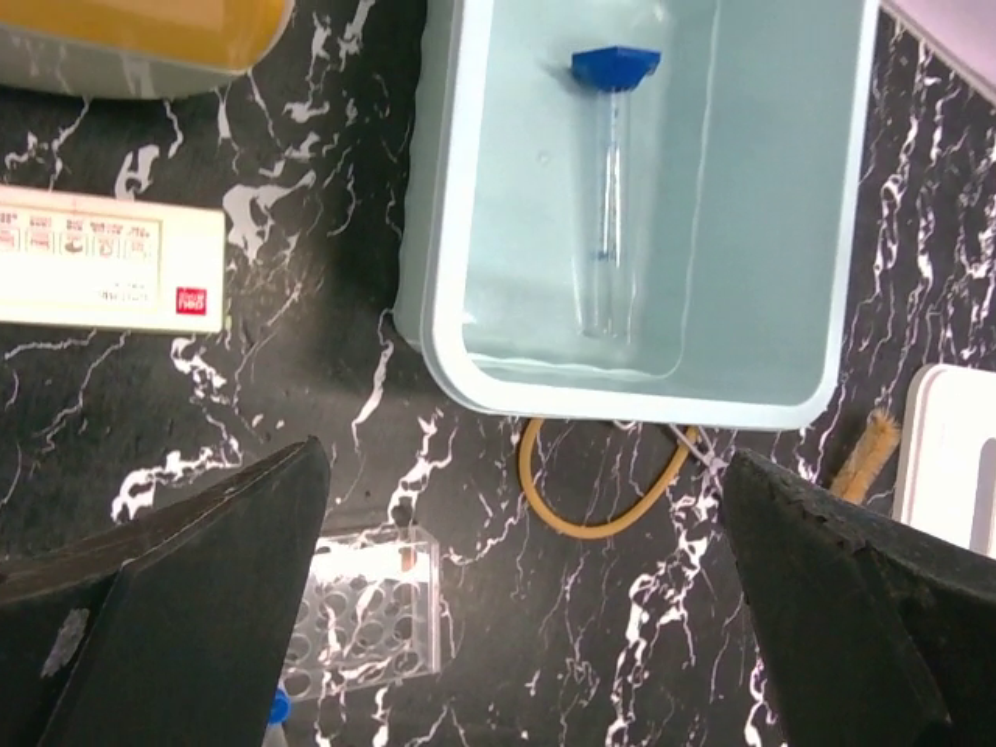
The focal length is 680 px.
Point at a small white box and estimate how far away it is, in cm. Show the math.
Pixel: (31, 256)
Opposite edges: (63, 324), (71, 194)
Size in pixels = sqrt((71 - 63)**2 + (324 - 194)**2) = 130 px
Physical size ~ 5.5 cm
Depth = focal length * physical size / size in pixels = 680 * 5.5 / 130 = 28.8 cm
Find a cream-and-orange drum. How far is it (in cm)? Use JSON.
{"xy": [87, 47], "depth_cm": 23.0}
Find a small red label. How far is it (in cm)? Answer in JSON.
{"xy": [192, 296], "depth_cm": 30.2}
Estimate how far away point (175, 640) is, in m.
0.087
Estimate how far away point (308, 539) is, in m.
0.141
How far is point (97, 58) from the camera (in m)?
0.237
